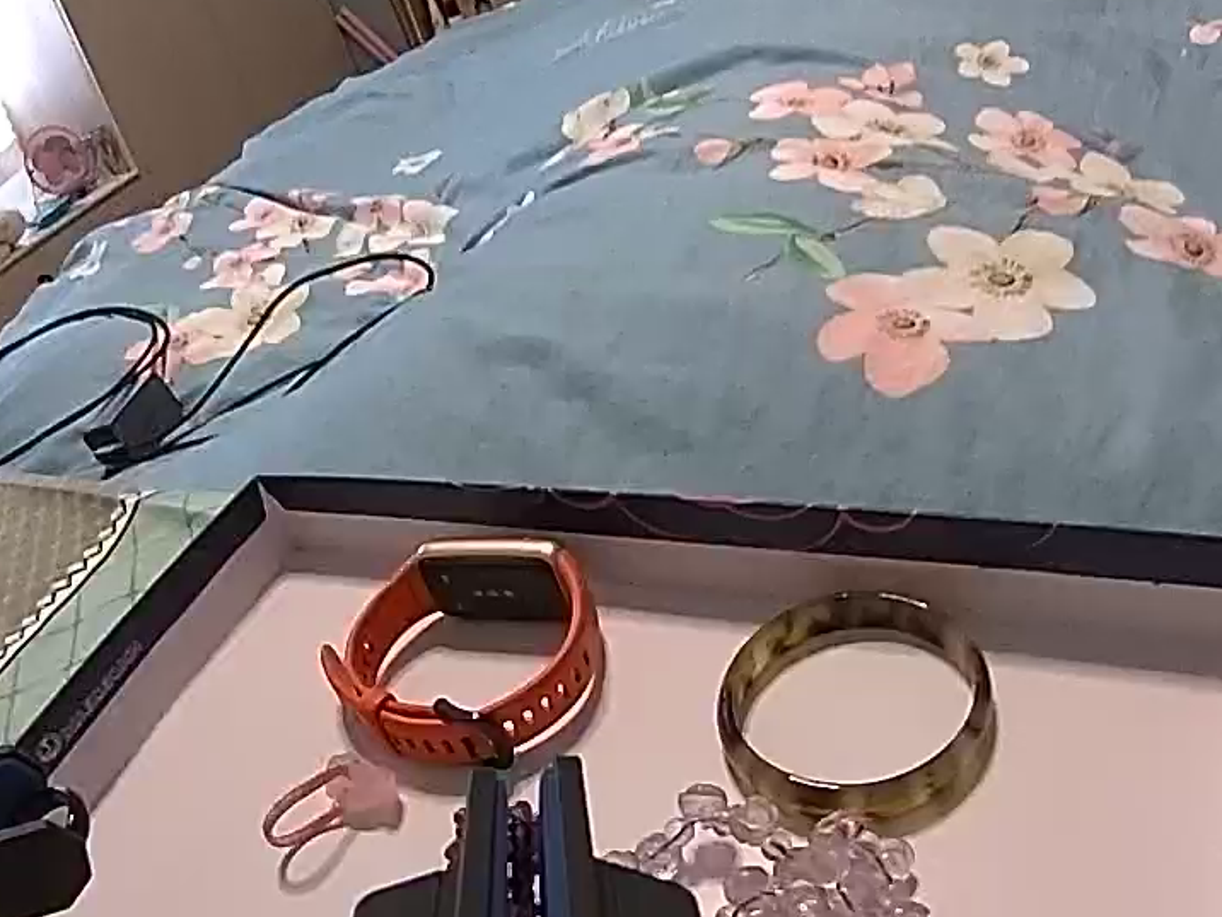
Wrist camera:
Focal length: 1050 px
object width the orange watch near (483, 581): 6.6 cm
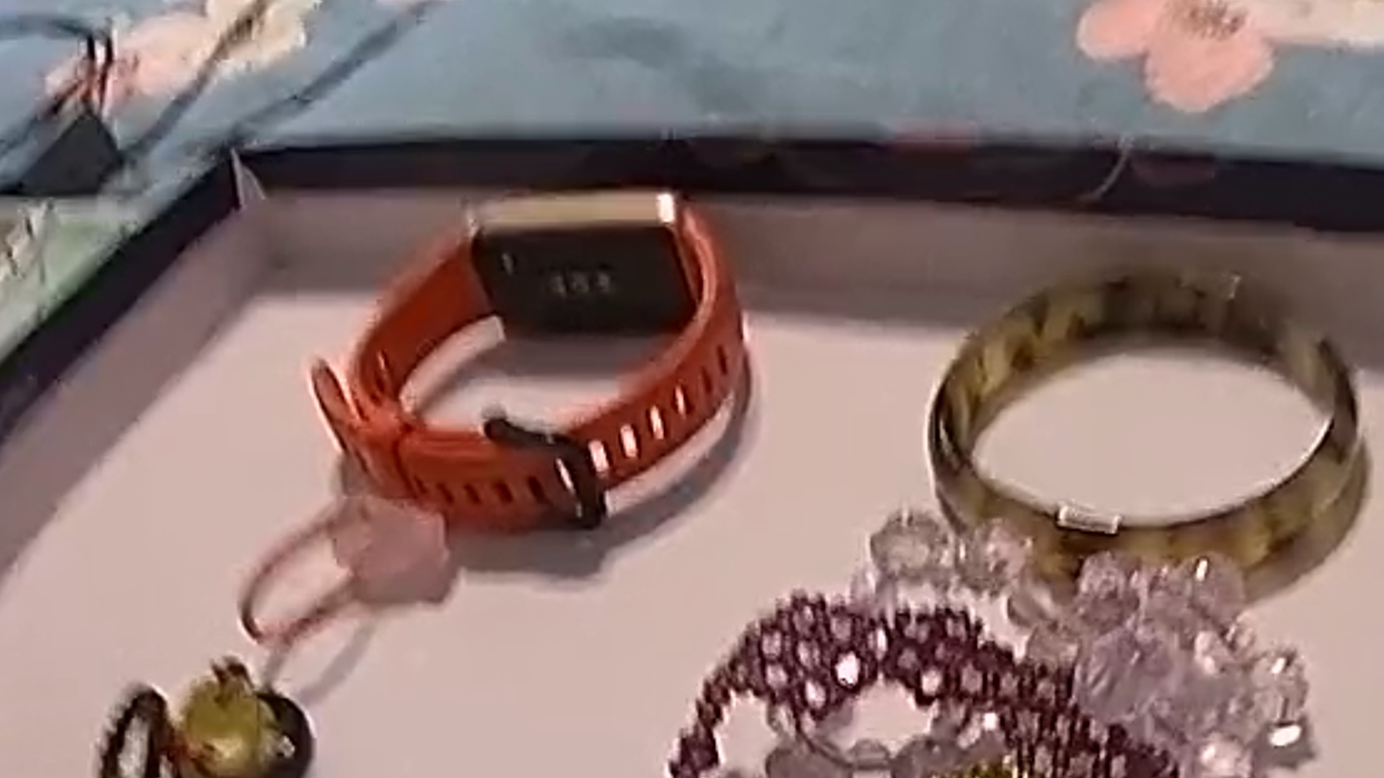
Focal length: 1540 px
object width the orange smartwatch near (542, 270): 6.7 cm
